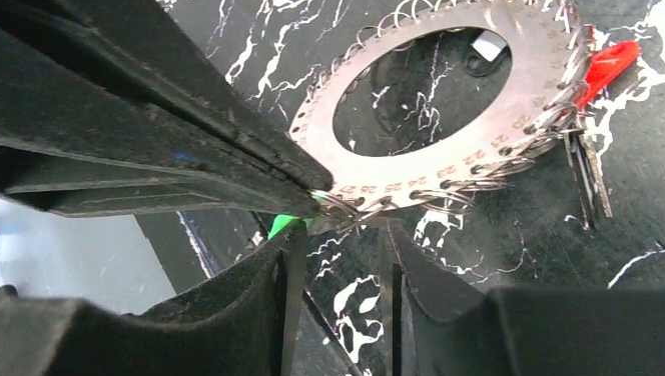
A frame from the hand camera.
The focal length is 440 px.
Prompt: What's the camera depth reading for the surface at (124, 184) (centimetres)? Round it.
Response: Around 11cm.

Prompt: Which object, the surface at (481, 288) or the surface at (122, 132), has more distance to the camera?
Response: the surface at (481, 288)

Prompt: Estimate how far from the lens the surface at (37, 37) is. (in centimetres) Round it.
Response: I'd estimate 8cm.

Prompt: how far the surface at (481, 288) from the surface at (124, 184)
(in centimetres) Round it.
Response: Somewhere around 18cm.

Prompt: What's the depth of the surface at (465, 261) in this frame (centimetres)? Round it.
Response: It's about 23cm away.

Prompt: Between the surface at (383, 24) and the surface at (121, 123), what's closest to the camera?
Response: The surface at (121, 123).

